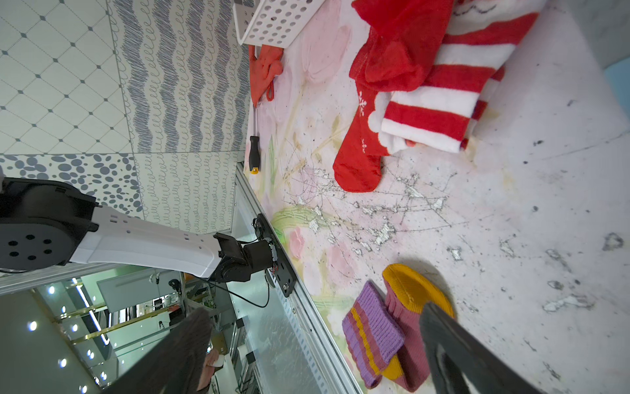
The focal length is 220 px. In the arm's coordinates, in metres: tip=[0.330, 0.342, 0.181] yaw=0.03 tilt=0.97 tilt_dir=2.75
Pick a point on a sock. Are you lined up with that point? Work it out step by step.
Sock: pixel (412, 290)
Going straight down, the gripper lands at: (464, 240)
Gap right in the image ≈ -0.039 m
Gap up in the image ≈ -0.058 m
Image right, in the arm's axes = (cos(yaw), sin(yaw)) = (cos(0.03), sin(0.03)) = (1.000, 0.030)
Image up, in the arm's axes = (-sin(yaw), cos(yaw)) = (-0.030, 1.000)
Move = gap right * image right + gap up * image up = -0.039 * (1.000, 0.030) + (-0.058) * (-0.030, 1.000) = (-0.037, -0.059) m
New position = tip + move = (0.330, 0.342) + (-0.037, -0.059) = (0.293, 0.283) m
Distance to move = sqrt((-0.037)^2 + (-0.059)^2) = 0.070 m
Lined up (within 0.02 m)? 0.070 >= 0.02, so no
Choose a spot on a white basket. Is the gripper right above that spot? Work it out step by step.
White basket: pixel (270, 23)
Going straight down, the gripper lands at: (464, 240)
Gap right in the image ≈ -0.239 m
Gap up in the image ≈ 0.247 m
Image right, in the arm's axes = (cos(yaw), sin(yaw)) = (cos(0.03), sin(0.03)) = (1.000, 0.030)
Image up, in the arm's axes = (-sin(yaw), cos(yaw)) = (-0.030, 1.000)
Move = gap right * image right + gap up * image up = -0.239 * (1.000, 0.030) + 0.247 * (-0.030, 1.000) = (-0.246, 0.240) m
New position = tip + move = (0.330, 0.342) + (-0.246, 0.240) = (0.084, 0.582) m
Distance to move = sqrt((-0.246)^2 + 0.240^2) = 0.344 m
Lined up (within 0.02 m)? 0.344 >= 0.02, so no
